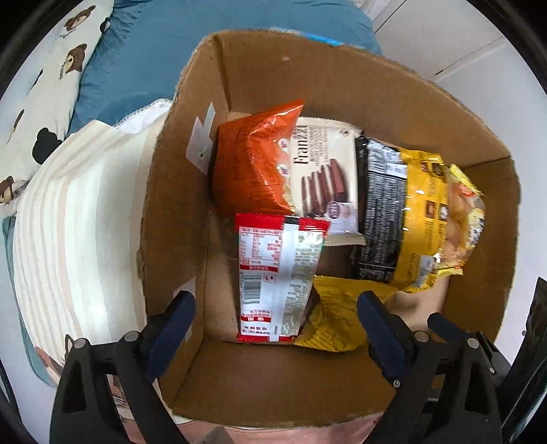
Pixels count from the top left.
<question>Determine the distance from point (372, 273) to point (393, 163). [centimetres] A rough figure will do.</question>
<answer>10 cm</answer>
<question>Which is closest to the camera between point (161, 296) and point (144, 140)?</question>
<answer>Point (161, 296)</answer>
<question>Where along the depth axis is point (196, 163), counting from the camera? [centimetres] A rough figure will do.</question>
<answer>13 cm</answer>
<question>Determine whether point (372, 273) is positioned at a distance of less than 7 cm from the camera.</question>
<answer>No</answer>
